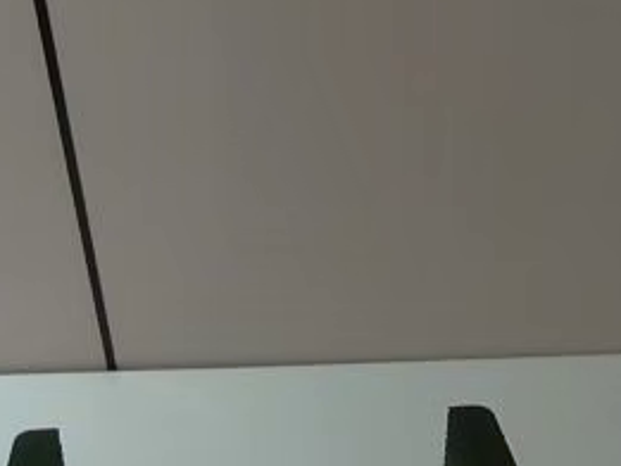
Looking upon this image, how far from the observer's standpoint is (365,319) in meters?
0.42

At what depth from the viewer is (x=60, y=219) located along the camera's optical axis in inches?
14.87

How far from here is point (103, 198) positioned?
0.37 metres

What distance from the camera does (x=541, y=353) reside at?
444 millimetres

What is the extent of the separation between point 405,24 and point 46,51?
12.7cm

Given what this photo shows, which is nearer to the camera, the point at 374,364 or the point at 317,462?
the point at 317,462

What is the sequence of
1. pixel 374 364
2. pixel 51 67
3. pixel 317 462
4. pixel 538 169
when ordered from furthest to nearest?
pixel 374 364, pixel 317 462, pixel 538 169, pixel 51 67

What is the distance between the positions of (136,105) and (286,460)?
16.6 cm

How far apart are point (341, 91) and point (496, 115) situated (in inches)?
2.31

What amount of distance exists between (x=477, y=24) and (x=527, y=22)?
0.02 m

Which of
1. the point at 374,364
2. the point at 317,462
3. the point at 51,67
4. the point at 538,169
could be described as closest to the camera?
the point at 51,67

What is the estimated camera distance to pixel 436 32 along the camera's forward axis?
325mm

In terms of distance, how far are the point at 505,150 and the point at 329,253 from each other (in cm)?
8.4

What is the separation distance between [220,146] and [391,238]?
0.09 metres

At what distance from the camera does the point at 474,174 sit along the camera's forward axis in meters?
0.37

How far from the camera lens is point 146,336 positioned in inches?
16.81

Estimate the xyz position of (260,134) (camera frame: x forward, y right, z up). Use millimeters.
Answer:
(352, -19, 38)

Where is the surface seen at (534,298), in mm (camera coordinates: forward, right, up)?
(419, 96, -28)

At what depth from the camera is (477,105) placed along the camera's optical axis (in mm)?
347

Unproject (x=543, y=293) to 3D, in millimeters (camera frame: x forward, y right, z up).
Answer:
(418, 100, -26)

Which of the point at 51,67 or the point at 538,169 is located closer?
the point at 51,67

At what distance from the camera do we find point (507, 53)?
0.33 meters

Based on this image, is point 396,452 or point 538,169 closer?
point 538,169
